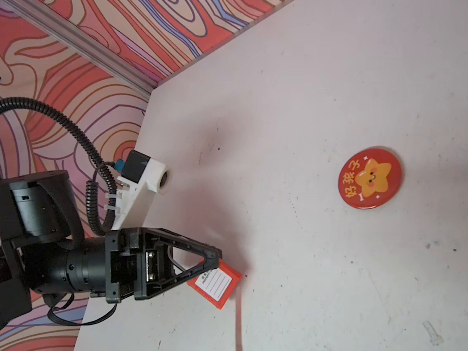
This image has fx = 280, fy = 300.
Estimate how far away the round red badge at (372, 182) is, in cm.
23.5
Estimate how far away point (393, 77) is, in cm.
24.3
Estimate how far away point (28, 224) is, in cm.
26.7
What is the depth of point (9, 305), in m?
0.259
